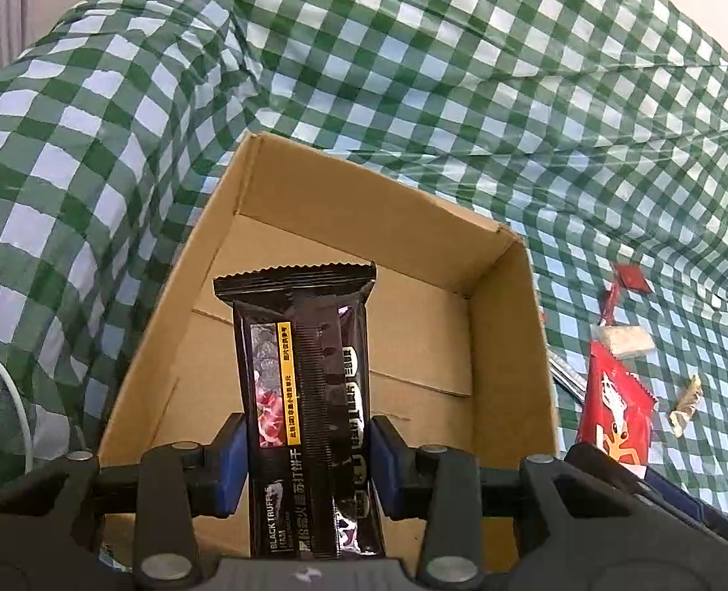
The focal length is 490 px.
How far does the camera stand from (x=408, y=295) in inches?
19.80

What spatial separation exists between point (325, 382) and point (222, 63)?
53.5 cm

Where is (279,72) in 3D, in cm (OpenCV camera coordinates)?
(-11.3, -31.8, 63.1)

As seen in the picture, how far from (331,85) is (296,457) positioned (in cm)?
62.2

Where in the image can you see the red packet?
[615, 410]

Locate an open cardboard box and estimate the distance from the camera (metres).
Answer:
(510, 341), 0.424 metres

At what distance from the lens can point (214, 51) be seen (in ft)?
1.679

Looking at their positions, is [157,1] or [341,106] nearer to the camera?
[157,1]

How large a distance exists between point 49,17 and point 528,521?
1094 mm

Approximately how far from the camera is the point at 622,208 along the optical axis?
2.503 feet

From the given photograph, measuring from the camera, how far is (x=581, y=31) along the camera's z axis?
604mm

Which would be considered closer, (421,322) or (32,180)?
(32,180)

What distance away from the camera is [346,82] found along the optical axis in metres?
0.641

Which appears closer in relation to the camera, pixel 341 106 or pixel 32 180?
pixel 32 180

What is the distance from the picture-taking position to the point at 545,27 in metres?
0.603

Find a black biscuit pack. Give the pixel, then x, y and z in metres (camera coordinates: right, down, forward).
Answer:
(301, 394), at (-0.017, 0.027, 0.130)

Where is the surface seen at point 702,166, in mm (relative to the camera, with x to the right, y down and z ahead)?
(639, -241, 722)

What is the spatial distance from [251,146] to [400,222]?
0.161 meters

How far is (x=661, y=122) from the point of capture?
67.6cm

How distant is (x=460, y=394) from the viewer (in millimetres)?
443
